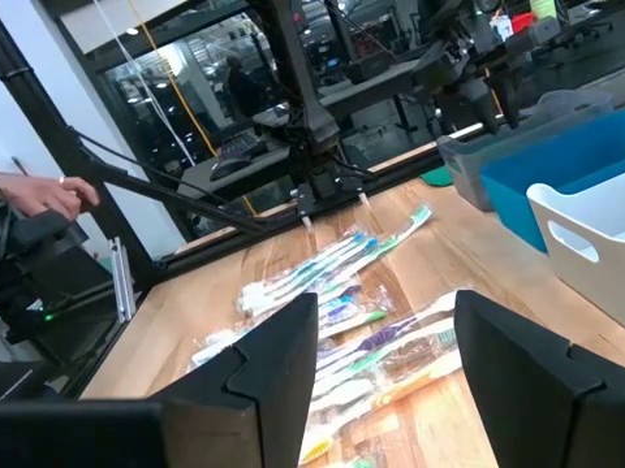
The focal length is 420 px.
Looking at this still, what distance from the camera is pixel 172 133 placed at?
3.741 metres

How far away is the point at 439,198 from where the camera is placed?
2.044ft

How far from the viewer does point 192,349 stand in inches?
20.56

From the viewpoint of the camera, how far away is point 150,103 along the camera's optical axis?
3.690 meters

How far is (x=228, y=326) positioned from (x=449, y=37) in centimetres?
42.8

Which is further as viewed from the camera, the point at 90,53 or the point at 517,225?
the point at 90,53

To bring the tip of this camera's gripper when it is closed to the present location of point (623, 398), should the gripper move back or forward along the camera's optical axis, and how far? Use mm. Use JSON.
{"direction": "back", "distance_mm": 56}

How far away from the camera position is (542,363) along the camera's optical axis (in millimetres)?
63

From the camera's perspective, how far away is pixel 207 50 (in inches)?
140.93

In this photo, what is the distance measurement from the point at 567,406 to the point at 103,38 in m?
4.329

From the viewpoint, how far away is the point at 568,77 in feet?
11.702

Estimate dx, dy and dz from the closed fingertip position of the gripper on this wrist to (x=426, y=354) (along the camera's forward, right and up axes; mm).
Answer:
(230, 73, -80)

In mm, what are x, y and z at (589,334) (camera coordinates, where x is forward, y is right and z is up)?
(287, 202, -74)

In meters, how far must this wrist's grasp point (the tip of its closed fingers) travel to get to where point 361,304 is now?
0.347

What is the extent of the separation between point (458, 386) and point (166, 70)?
12.700 feet

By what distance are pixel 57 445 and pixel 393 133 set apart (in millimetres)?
3548

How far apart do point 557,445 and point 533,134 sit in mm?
490

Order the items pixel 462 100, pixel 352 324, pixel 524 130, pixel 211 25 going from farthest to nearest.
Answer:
pixel 211 25
pixel 524 130
pixel 462 100
pixel 352 324

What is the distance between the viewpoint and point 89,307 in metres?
0.805

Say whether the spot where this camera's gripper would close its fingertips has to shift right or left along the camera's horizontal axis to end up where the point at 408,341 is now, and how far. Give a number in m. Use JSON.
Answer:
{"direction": "right", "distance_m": 0.063}

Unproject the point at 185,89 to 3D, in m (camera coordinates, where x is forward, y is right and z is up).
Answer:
(3.653, -1.054, 1.222)

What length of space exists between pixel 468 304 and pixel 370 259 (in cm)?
44.2

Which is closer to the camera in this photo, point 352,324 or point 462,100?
point 352,324

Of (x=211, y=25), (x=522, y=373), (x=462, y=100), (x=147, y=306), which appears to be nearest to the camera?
(x=522, y=373)

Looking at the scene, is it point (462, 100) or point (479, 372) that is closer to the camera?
point (479, 372)

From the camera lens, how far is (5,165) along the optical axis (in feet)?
11.985

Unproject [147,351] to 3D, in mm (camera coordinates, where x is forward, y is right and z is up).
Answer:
(567, -212, -153)
